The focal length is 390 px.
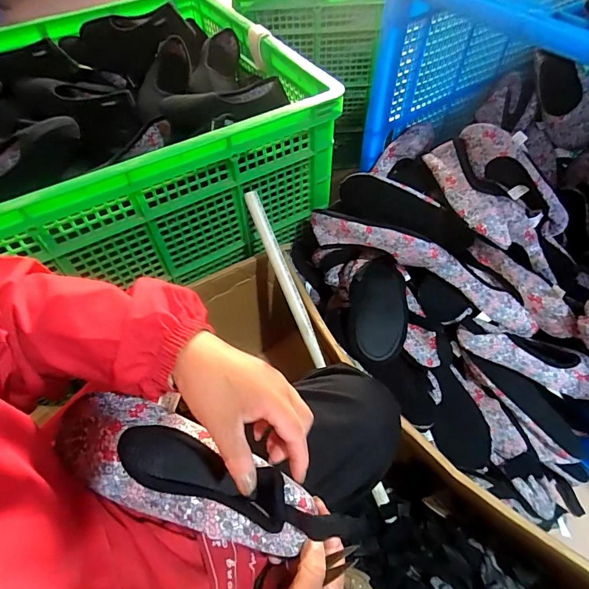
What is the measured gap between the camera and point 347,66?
1121 millimetres

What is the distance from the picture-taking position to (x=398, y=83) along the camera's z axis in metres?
0.721

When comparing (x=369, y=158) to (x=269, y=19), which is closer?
(x=369, y=158)

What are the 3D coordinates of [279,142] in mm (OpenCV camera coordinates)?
(-25, -254, 651)

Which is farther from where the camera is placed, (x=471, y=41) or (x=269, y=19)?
(x=269, y=19)

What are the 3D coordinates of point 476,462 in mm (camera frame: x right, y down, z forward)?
(297, 275, 639)

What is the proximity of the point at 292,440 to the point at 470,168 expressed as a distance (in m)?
0.687

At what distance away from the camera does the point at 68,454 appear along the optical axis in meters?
0.340

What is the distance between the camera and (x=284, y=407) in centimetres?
31.5

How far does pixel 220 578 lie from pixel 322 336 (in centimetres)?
38.1

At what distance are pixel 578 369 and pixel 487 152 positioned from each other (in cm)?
42.1

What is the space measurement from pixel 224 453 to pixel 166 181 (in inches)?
17.05

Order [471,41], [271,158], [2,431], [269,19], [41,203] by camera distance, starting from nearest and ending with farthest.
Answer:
[2,431] < [41,203] < [271,158] < [471,41] < [269,19]

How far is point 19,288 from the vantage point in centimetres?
33.6

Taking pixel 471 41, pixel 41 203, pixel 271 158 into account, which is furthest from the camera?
pixel 471 41

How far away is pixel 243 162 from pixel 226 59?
40.7cm

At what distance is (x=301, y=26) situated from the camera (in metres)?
1.037

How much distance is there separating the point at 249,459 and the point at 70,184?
43.6 cm

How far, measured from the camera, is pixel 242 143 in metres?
0.609

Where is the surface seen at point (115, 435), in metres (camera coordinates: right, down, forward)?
(-0.156, 0.122, 0.339)

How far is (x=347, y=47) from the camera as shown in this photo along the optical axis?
1094mm

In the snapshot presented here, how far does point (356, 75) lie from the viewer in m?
1.139

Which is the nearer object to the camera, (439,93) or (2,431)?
(2,431)
